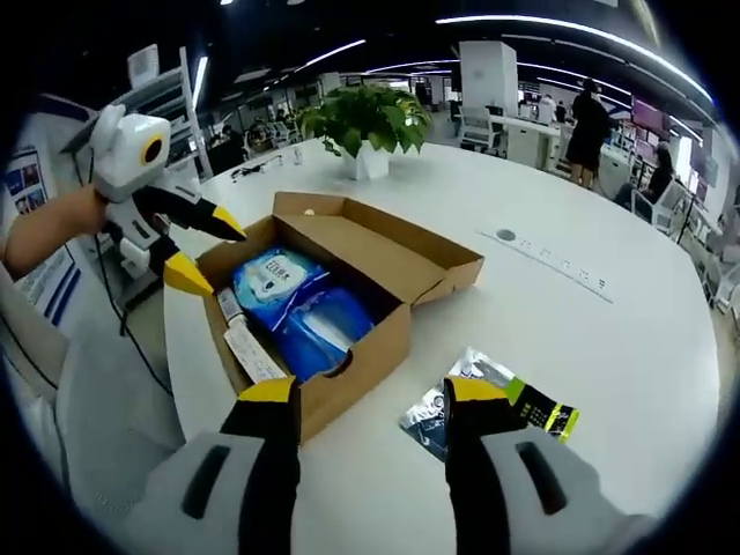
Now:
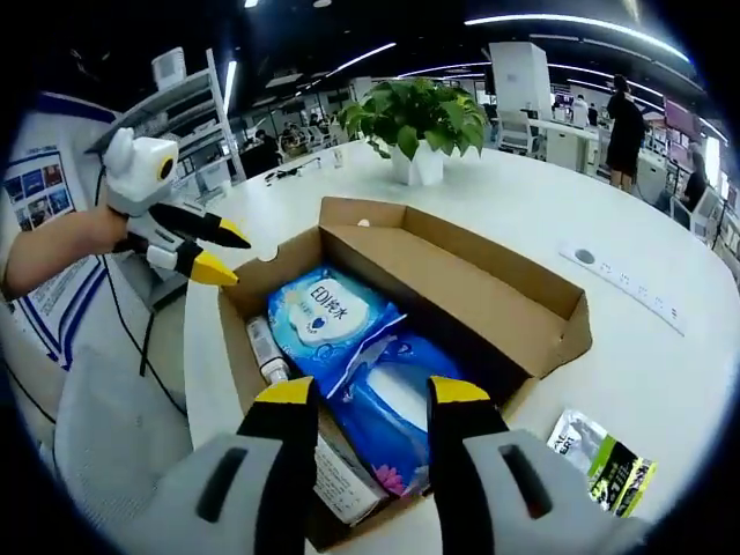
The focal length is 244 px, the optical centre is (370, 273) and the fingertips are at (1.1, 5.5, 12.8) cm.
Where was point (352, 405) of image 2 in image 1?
[289, 334]
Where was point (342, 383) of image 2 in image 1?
[283, 320]
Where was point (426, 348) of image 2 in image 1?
[341, 295]
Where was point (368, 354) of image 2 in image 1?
[305, 305]
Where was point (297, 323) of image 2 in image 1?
[255, 287]
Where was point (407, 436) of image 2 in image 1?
[324, 351]
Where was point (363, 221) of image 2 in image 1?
[309, 210]
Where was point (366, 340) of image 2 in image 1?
[299, 290]
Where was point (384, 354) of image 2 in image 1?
[315, 303]
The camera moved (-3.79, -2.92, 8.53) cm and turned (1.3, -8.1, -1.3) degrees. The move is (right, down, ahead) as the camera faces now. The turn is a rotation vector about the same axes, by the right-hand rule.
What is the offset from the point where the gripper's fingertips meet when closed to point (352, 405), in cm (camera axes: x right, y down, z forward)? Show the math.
In image 1: (289, 334)
Lens distortion: too large to triangulate
Depth ≈ 16.0 cm
Right of the camera ≈ -1.4 cm
Down from the camera ≈ 9.7 cm
Offset = (right, down, depth) - fingertips = (-1.4, 9.7, 16.0) - (1.1, 5.5, 12.8) = (-2.5, 4.2, 3.2) cm
Between the fingers? no
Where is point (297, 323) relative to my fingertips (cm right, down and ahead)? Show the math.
In image 1: (255, 287)
Lens distortion: small
Without the rotation = (255, 287) rotated by (-1.3, 8.1, 1.3) degrees = (294, 290)
Disparity in y = 290 - 323 = -33 px
Pixels from centre = 290 - 273 = 17 px
Depth = (focal length * move down - pixels from centre * move ahead) / disparity = (244 * (-2.92) - 17 * 8.53) / (-33) = (-712.48 - 145.01) / (-33) = -857.49 / (-33) = 26.0 cm
Right of the camera ≈ -8.2 cm
Down from the camera ≈ 5.6 cm
Offset = (right, down, depth) - fingertips = (-8.2, 5.6, 26.0) - (1.1, 5.5, 12.8) = (-9.3, 0.1, 13.2) cm
Between the fingers? no
